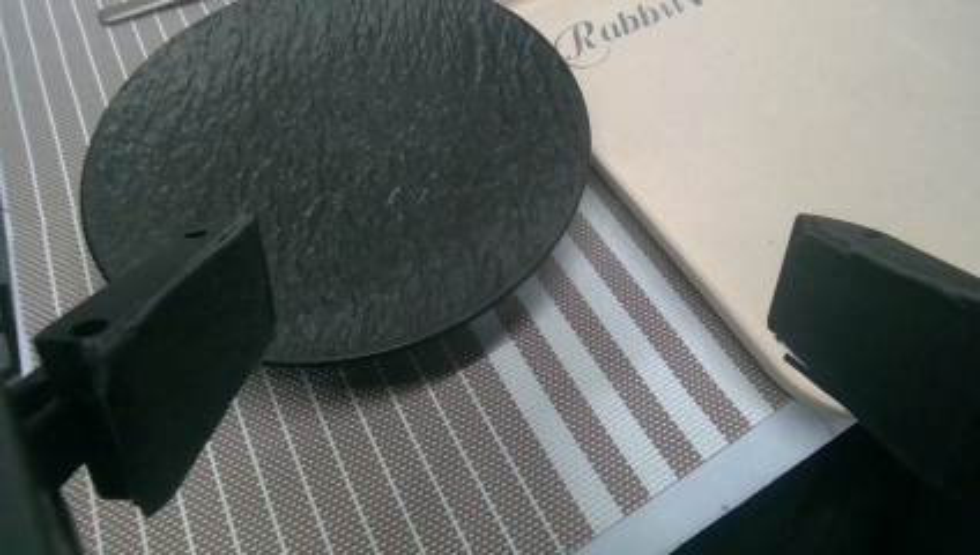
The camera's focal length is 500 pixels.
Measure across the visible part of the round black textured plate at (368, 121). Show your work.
Physical size ≈ 19.8 cm
Opposite edges: (84, 181), (583, 181)
Size in pixels = 583 - 84 = 499 px
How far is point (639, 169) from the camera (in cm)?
22.7
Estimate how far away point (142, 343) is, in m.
0.06
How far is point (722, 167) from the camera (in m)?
0.23
